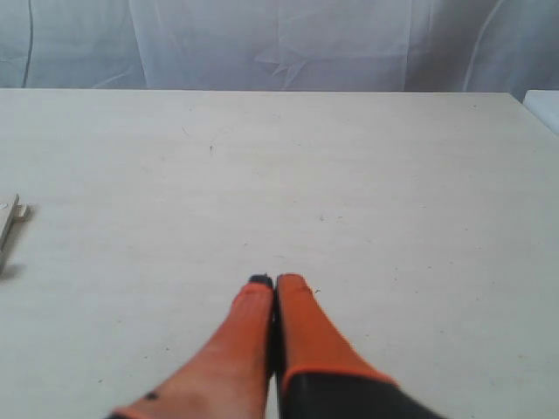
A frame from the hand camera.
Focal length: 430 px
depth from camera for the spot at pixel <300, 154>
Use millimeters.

511 mm

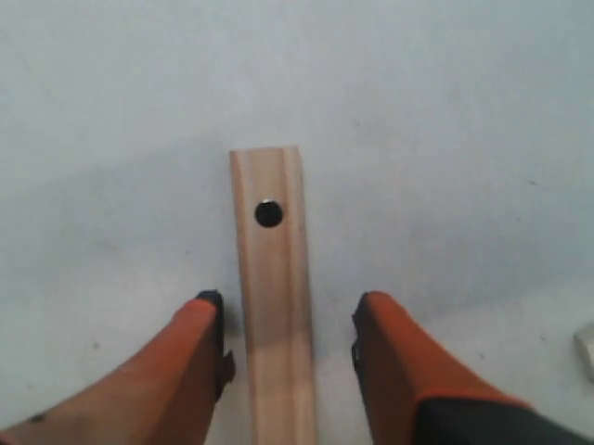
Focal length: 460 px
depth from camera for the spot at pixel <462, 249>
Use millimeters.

130 mm

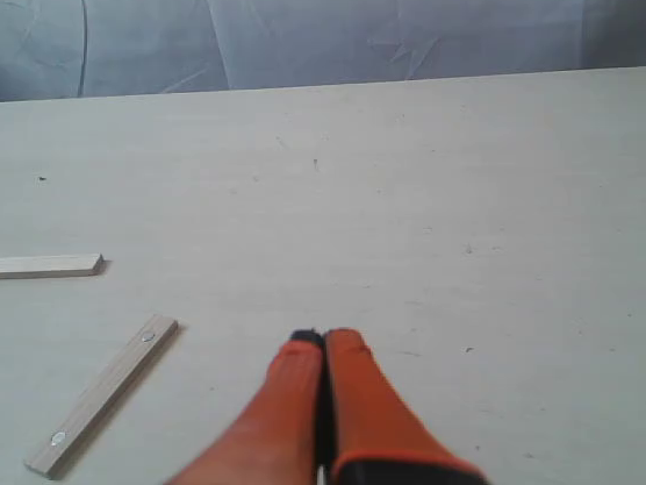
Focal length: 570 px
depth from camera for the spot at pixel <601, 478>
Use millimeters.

270 mm

